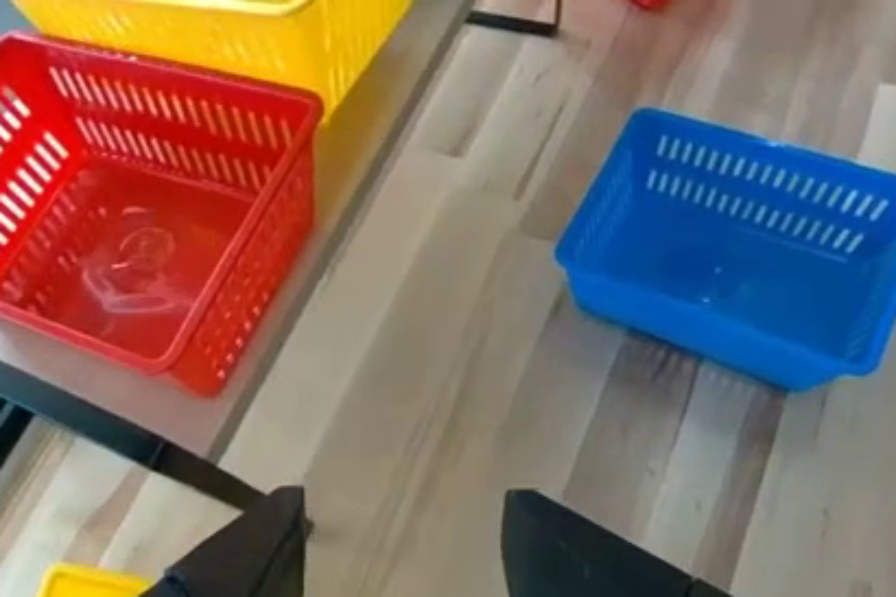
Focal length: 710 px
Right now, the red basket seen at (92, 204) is 27 centimeters from the gripper tips.
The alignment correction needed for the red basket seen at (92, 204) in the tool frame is 13 centimeters left and 3 centimeters up.
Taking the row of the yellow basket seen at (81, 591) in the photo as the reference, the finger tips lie above it.
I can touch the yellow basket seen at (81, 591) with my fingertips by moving 15 centimeters left, 16 centimeters down and 21 centimeters forward.
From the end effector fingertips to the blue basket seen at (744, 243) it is 39 centimeters.
